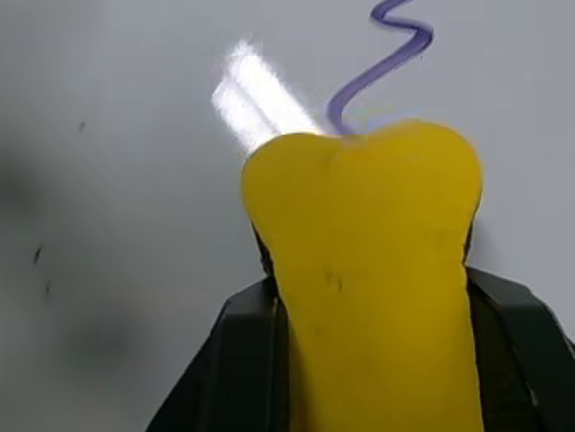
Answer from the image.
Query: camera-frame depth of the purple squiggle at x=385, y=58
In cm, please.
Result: roughly 12.3 centimeters
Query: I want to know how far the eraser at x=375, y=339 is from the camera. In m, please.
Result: roughly 0.083 meters
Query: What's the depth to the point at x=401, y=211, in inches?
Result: roughly 3.6 inches
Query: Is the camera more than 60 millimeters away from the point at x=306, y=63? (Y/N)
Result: Y
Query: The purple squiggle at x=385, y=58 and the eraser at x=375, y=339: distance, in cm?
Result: roughly 6.1 centimeters
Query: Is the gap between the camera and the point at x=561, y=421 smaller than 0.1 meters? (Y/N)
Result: Y
